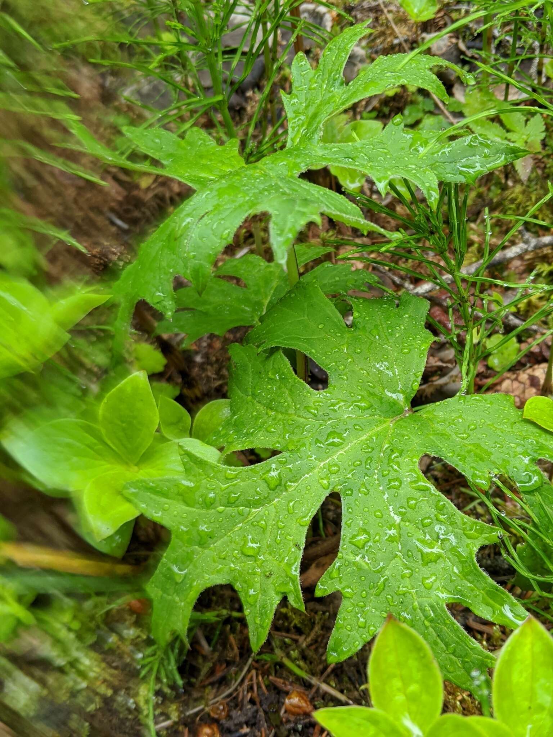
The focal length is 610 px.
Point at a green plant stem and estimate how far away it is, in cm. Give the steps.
Pixel: (293, 281)
Opposite edges: (290, 247), (305, 381)
Apparent size = sqrt((305 - 290)**2 + (381 - 247)**2) = 135 px
Real size ~ 6.7 cm
Distance = focal length * real size / apparent size = 610 * 6.7 / 135 = 30.3 cm
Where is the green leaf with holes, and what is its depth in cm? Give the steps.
Pixel: (283, 171)
Opposite edges: (115, 289), (460, 71)
Apparent size = sqrt((460 - 115)**2 + (289 - 71)**2) = 408 px
Real size ~ 16.1 cm
Distance = focal length * real size / apparent size = 610 * 16.1 / 408 = 24.1 cm
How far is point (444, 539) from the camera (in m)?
0.233
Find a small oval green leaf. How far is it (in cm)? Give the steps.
Pixel: (210, 419)
Opposite edges: (194, 437), (227, 399)
Apparent size = sqrt((227 - 194)**2 + (437 - 399)**2) = 50 px
Real size ~ 2.6 cm
Distance = focal length * real size / apparent size = 610 * 2.6 / 50 = 31.7 cm
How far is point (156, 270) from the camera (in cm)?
23.5
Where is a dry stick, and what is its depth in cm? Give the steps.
Pixel: (314, 680)
Opposite edges: (280, 659), (351, 704)
Apparent size = sqrt((351 - 280)**2 + (704 - 659)**2) = 84 px
Real size ~ 4.0 cm
Distance = focal length * real size / apparent size = 610 * 4.0 / 84 = 29.0 cm
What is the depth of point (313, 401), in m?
0.266
